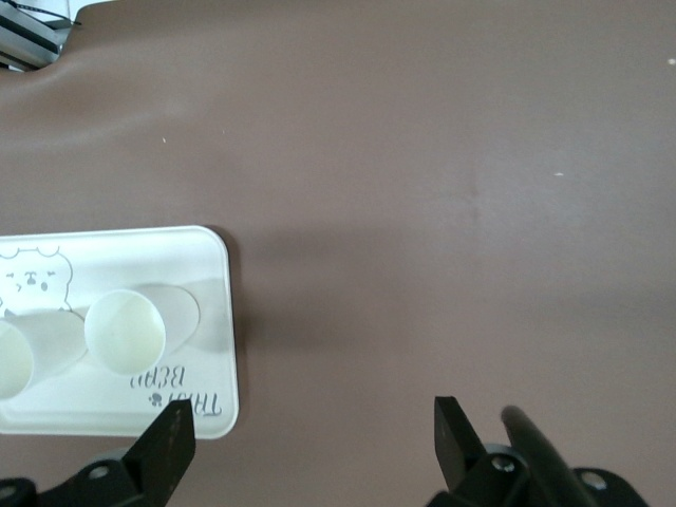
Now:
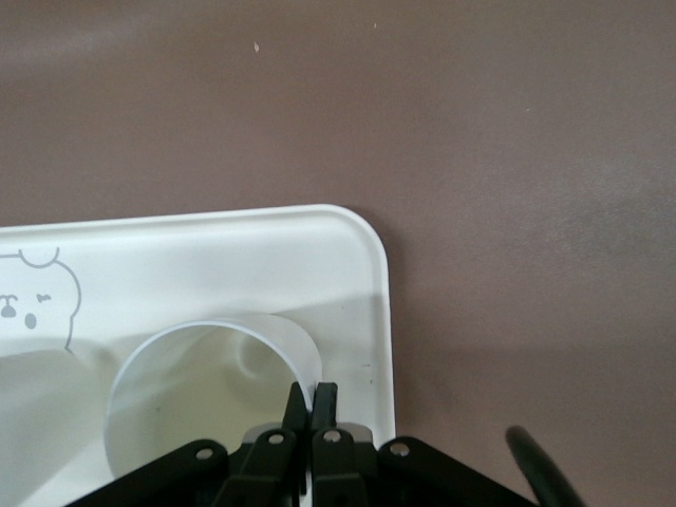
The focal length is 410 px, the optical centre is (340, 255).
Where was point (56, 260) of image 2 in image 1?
[58, 252]
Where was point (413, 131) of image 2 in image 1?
[243, 188]
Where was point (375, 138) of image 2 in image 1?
[224, 191]
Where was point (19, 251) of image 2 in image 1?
[36, 248]
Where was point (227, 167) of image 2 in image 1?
[150, 204]
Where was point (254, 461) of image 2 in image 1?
on the gripper
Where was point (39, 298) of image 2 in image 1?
[49, 273]
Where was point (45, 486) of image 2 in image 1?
[55, 376]
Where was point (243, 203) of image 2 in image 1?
[158, 223]
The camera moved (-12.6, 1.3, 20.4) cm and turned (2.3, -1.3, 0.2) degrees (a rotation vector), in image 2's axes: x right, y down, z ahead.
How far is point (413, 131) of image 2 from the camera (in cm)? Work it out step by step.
Same point in image 1: (243, 188)
Lens distortion: small
With the camera's turn undone = (243, 188) rotated by (-2.3, 1.3, -0.2) degrees = (253, 205)
Parallax in x = 253 - 413 = -160 px
Pixels from centre = 253 - 340 = -87 px
Depth = (focal length · move right - pixels from centre · move ahead) / parallax = (410 · (-12.6) - (-87) · 20.4) / (-160) = (-5166 - (-1774.8)) / (-160) = -3391.2 / (-160) = 21.2 cm
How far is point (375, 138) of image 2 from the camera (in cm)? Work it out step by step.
Same point in image 1: (224, 191)
Lens distortion: small
With the camera's turn undone = (224, 191) rotated by (-2.3, 1.3, -0.2) degrees = (234, 208)
Parallax in x = 234 - 375 = -141 px
Pixels from centre = 234 - 340 = -106 px
Depth = (focal length · move right - pixels from centre · move ahead) / parallax = (410 · (-12.6) - (-106) · 20.4) / (-141) = (-5166 - (-2162.4)) / (-141) = -3003.6 / (-141) = 21.3 cm
